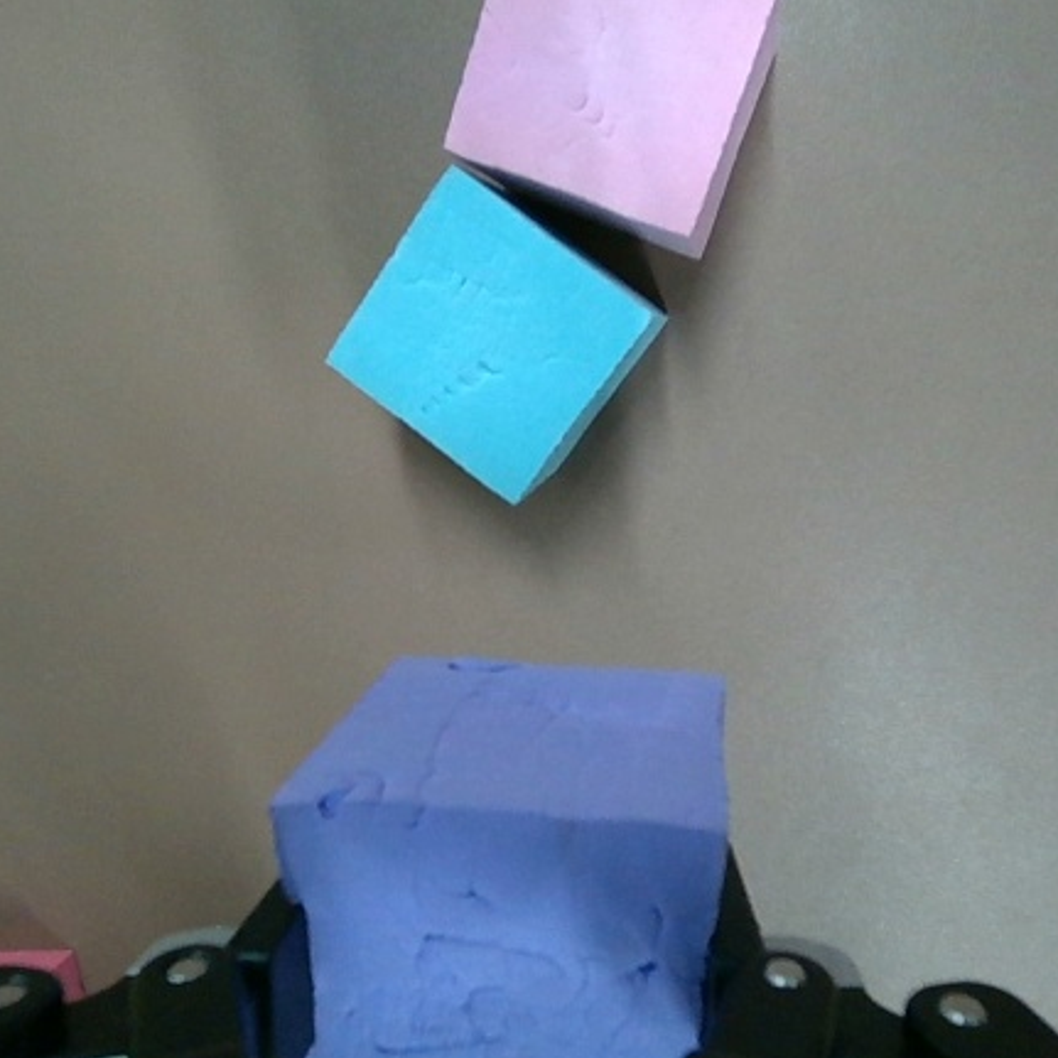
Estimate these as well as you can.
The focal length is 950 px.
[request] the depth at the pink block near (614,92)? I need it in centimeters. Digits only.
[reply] 21.5
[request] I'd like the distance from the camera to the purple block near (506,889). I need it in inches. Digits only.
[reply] 4.8
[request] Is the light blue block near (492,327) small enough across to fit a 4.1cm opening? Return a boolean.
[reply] False
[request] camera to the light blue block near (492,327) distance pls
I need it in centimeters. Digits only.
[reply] 23.2
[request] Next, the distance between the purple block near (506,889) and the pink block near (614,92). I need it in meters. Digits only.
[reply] 0.175
